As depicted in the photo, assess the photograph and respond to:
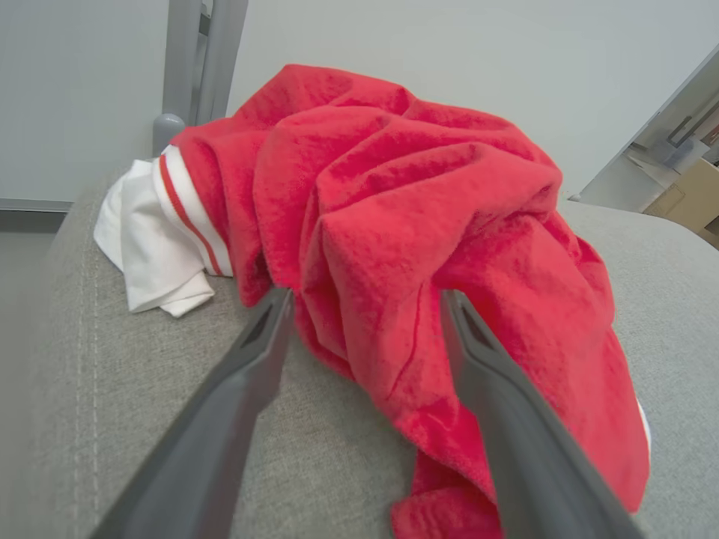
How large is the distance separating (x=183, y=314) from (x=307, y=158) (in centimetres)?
9.1

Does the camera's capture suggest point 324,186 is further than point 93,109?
No

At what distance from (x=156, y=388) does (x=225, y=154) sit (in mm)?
99

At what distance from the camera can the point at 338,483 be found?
137 mm

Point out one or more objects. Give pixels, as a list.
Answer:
- red clothing (413,225)

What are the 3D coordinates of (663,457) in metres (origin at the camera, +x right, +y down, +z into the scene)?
(0.162, 0.100, 0.183)

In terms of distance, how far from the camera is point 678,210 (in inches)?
77.92

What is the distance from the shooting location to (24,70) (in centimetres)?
41.9

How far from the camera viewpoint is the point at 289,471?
138 mm

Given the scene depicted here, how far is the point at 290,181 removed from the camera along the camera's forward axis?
14.0 cm

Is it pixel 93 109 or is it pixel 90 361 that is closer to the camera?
pixel 90 361

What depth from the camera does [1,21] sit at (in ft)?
1.248

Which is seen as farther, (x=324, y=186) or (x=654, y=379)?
(x=654, y=379)

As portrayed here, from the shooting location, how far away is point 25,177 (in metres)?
0.496

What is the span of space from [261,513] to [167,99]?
0.542 metres

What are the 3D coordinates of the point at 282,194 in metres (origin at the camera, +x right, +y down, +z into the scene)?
(-0.028, -0.028, 0.139)

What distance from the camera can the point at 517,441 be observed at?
0.209 ft

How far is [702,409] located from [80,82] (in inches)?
27.20
